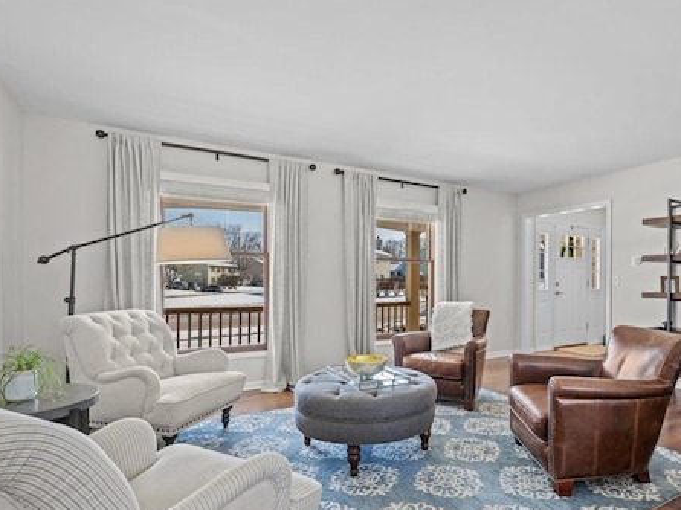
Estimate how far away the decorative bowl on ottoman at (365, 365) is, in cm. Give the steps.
Opposite edges: (345, 364), (385, 364)
True size ≈ 26.7 cm
Apparent size = 385 - 345 = 40 px
Focal length ≈ 460 px
Distance = focal length · true size / apparent size = 460 · 26.7 / 40 = 307.1 cm
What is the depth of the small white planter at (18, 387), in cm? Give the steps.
Opposite edges: (3, 386), (39, 386)
True size ≈ 16.5 cm
Apparent size = 39 - 3 = 36 px
Distance = focal length · true size / apparent size = 460 · 16.5 / 36 = 210.8 cm
